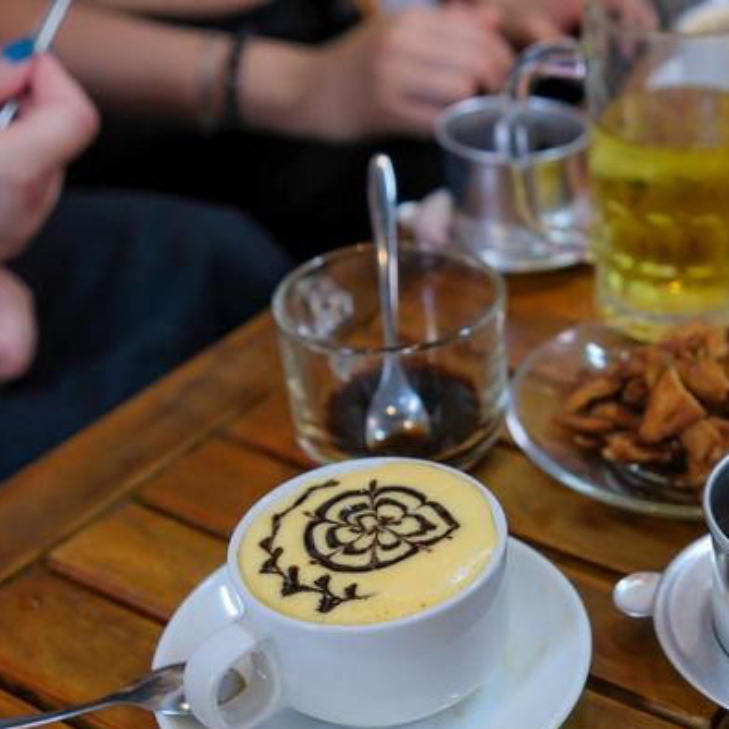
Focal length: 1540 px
Operator: How far from the camera would you say the spot at pixel (123, 61) is? No need to be exact.
Robot: Around 38 inches.
Operator: What depth would a depth sensor at the camera report for the spoon in glass bowl near (395, 383)? No need to be exact.
Robot: Around 25 inches.
Operator: What's the spatial distance between the spot at pixel (26, 415) and the white coffee cup near (348, 654)? No need to be exact.
Robot: Around 13 inches.
Operator: The white coffee cup near (348, 654) is how far from the camera? No need to be exact.
Robot: Around 18 inches.
